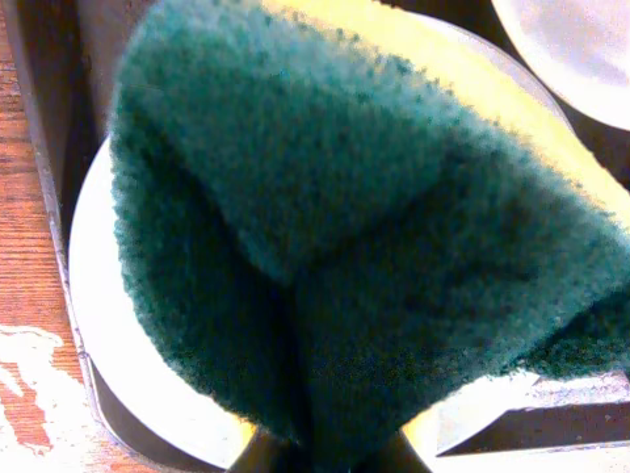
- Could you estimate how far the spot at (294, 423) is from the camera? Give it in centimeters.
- The spot at (294, 423) appears at a camera distance of 6.7cm.
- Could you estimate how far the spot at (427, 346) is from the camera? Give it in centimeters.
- The spot at (427, 346) appears at a camera distance of 6.3cm.
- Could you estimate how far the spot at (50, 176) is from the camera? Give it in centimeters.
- The spot at (50, 176) appears at a camera distance of 15.0cm.
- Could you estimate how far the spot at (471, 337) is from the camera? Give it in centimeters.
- The spot at (471, 337) appears at a camera distance of 6.1cm.
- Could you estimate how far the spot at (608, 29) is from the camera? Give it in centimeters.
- The spot at (608, 29) appears at a camera distance of 14.7cm.
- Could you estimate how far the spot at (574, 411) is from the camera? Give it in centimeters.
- The spot at (574, 411) appears at a camera distance of 21.6cm.
